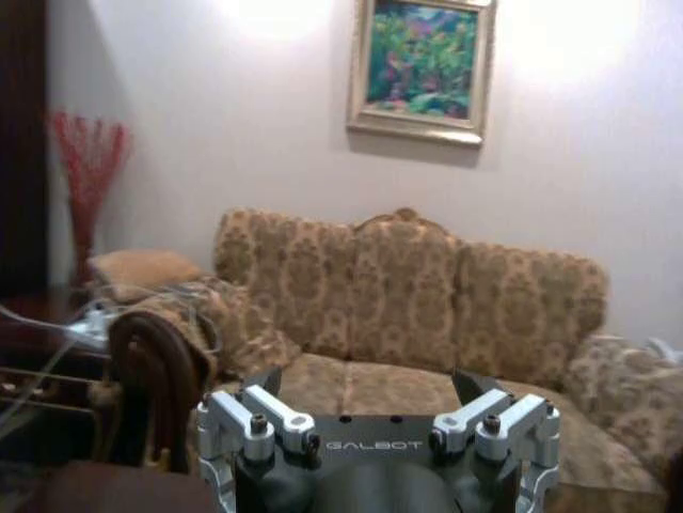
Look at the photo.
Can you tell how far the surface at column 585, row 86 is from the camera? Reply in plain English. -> It's about 6.5 ft away.
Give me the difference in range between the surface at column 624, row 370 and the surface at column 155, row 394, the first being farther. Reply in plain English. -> My estimate is 0.7 ft.
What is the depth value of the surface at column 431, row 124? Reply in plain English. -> Somewhere near 6.7 ft.
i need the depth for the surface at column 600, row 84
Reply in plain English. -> I'd estimate 6.5 ft.
